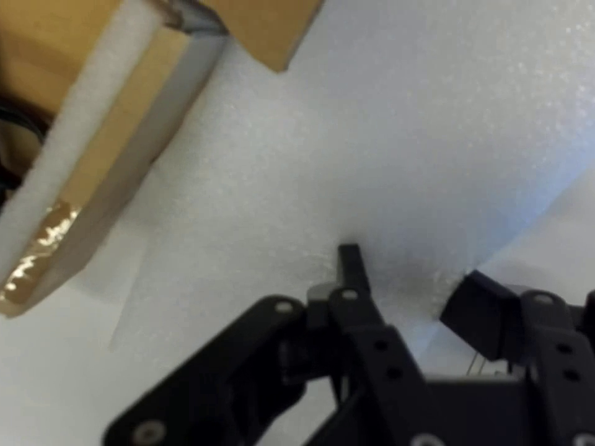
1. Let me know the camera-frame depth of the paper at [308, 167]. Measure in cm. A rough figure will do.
16 centimeters
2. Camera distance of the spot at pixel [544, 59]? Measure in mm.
139 millimeters
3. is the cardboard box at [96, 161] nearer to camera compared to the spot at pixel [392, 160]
Yep
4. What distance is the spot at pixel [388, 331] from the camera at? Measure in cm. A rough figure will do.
10 centimeters
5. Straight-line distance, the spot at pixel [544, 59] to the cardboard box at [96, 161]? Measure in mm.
135 millimeters
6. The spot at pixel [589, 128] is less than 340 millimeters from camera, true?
Yep
